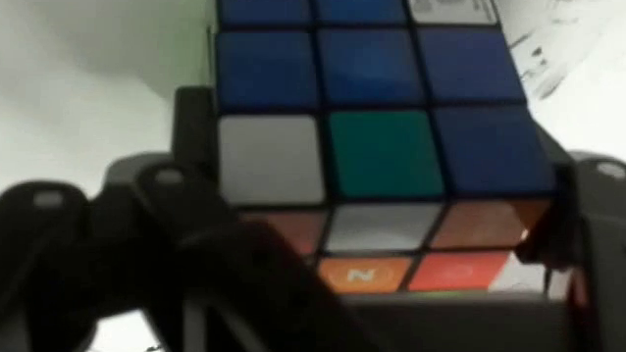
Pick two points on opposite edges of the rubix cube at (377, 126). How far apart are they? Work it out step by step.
Actual span ≈ 6.0 cm
Endpoints: (217, 126), (536, 126)
Apparent span = 536 - 217 = 319 px
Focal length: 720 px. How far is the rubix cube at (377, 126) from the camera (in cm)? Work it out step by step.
Distance from the camera = focal length · actual span / apparent span = 720 · 6.0 / 319 = 13.5 cm
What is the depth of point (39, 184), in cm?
11.5
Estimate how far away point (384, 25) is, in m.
0.148
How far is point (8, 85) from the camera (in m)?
0.164
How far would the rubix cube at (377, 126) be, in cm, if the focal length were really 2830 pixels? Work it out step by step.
Distance from the camera = focal length · actual span / apparent span = 2830 · 6.0 / 319 = 53.2 cm
